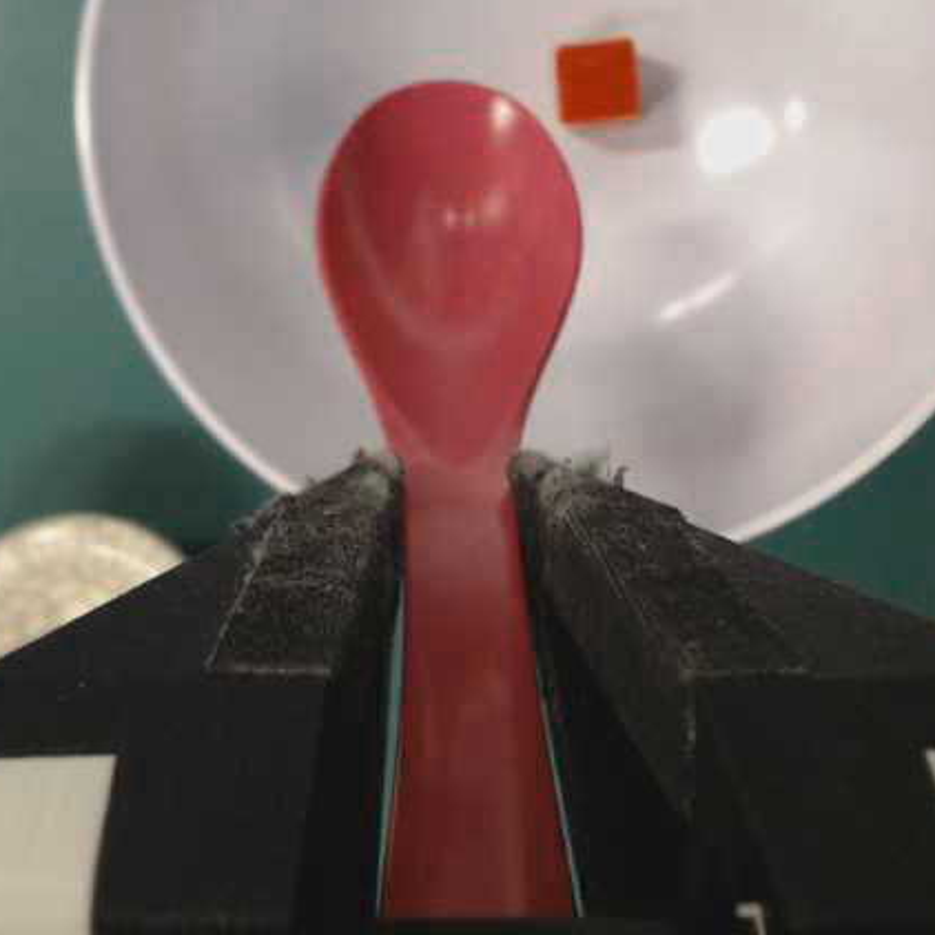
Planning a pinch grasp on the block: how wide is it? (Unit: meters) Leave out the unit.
0.015
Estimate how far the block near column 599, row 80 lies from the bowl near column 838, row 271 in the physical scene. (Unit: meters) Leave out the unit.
0.056
